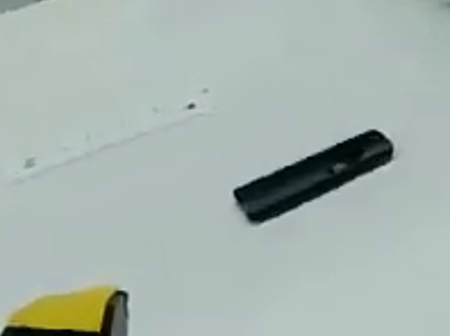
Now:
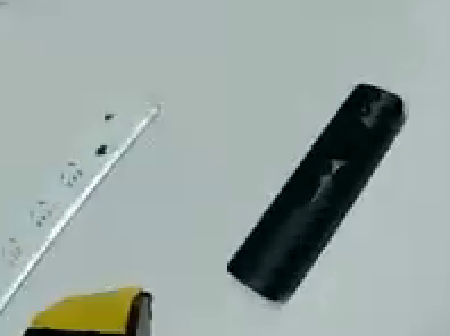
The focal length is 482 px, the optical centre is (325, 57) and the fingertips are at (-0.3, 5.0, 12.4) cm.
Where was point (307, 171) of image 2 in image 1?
[318, 160]
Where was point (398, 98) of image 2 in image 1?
[392, 149]
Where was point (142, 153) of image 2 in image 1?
[208, 120]
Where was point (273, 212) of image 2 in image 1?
[281, 173]
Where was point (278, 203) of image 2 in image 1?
[287, 170]
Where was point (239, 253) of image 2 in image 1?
[248, 185]
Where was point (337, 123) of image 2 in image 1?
[348, 144]
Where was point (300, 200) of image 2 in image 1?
[301, 174]
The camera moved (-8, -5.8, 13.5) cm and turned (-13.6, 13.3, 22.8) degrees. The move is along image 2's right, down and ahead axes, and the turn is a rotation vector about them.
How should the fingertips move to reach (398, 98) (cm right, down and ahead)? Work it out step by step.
In image 1: (392, 149)
Lens distortion: small
Corrected for the turn = (392, 149) rotated by (13.6, -13.3, -22.8) degrees = (289, 25)
Shift in x = 289 - 398 = -109 px
Pixels from centre = 289 - 325 = -36 px
Depth = (focal length * move right - pixels from centre * move ahead) / shift = (482 * (-8) - (-36) * 13.5) / (-109) = (-3856 - (-486)) / (-109) = -3370 / (-109) = 30.9 cm
Right of the camera = (x - centre x) * depth / focal length = (398 - 325) * 30.9 / 482 = 4.7 cm
Down from the camera = (y - centre y) * depth / focal length = (98 - 57) * 30.9 / 482 = 2.6 cm
Offset = (right, down, depth) - fingertips = (4.7, 2.6, 30.9) - (-0.3, 5.0, 12.4) = (5.0, -2.4, 18.5) cm
Would the fingertips close on that exact spot? no
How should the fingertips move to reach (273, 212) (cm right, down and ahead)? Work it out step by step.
In image 1: (281, 173)
Lens distortion: small
Corrected for the turn = (281, 173) rotated by (13.6, -13.3, -22.8) degrees = (197, 91)
Shift in y = 91 - 212 = -121 px
Pixels from centre = 91 - 57 = 34 px
Depth = (focal length * move down - pixels from centre * move ahead) / shift = (482 * (-5.8) - 34 * 13.5) / (-121) = (-2795.6 - 459) / (-121) = -3254.6 / (-121) = 26.9 cm
Right of the camera ~ -3.0 cm
Down from the camera ~ 9.0 cm
Offset = (right, down, depth) - fingertips = (-3.0, 9.0, 26.9) - (-0.3, 5.0, 12.4) = (-2.7, 4.0, 14.5) cm
Would the fingertips close on that exact spot? no
